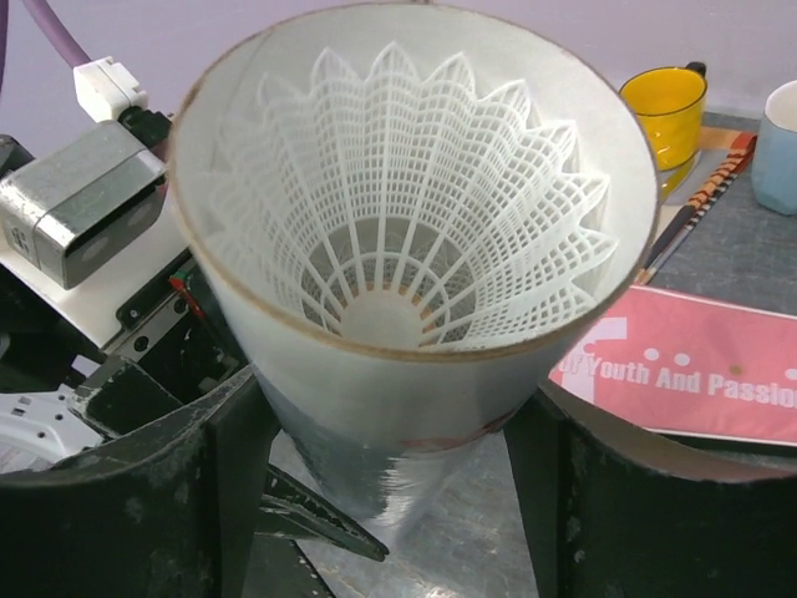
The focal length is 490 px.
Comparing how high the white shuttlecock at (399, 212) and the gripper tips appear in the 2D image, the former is higher.
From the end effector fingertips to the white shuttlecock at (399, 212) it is 0.05 m.
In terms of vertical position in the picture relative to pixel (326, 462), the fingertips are further up.
